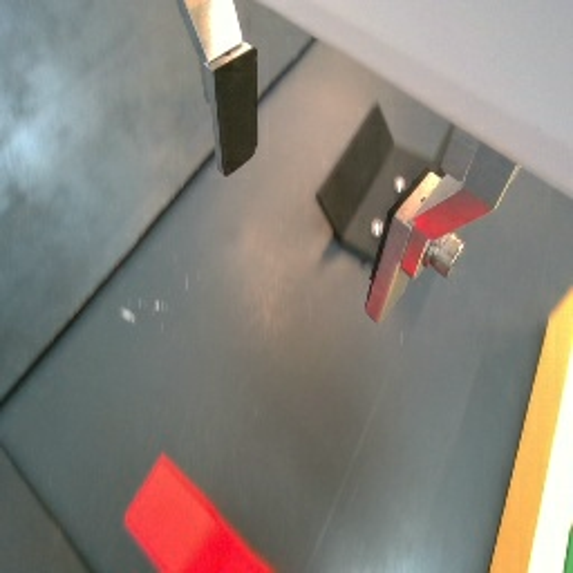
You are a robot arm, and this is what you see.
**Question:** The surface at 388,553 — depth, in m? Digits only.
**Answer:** 0.226

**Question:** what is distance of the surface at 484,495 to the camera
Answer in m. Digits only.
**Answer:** 0.235

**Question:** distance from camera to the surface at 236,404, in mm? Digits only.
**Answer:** 279

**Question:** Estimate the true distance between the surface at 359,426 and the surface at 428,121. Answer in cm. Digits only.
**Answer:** 28.3

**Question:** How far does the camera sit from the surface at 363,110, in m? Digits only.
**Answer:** 0.420

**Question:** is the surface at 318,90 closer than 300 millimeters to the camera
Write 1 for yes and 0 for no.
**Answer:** 0

